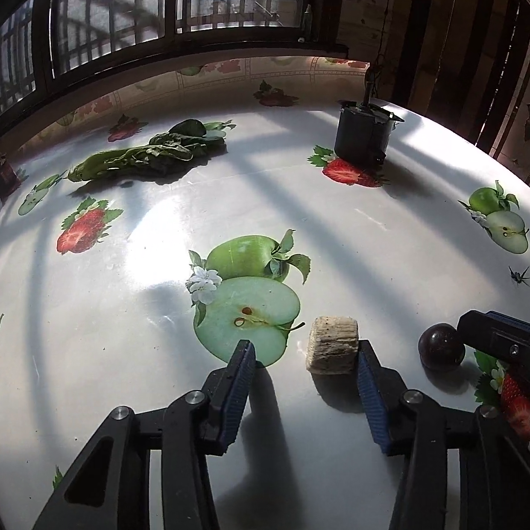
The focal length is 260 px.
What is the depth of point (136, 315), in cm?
13.0
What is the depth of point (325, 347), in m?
0.11
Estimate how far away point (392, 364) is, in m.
0.13
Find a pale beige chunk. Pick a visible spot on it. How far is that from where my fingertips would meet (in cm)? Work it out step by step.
Where the fingertips would meet: pixel (303, 346), depth: about 13.1 cm
Pale beige chunk: pixel (332, 345), depth: about 10.7 cm
Forward = object depth - fingertip depth = 10.7 - 13.1 = -2.4 cm
Right of the fingertips: about 1.2 cm
Down from the fingertips: about -0.6 cm
Distance = sqrt(forward^2 + right^2 + down^2) = sqrt((-2.4)^2 + 1.2^2 + (-0.6)^2) = 2.7 cm
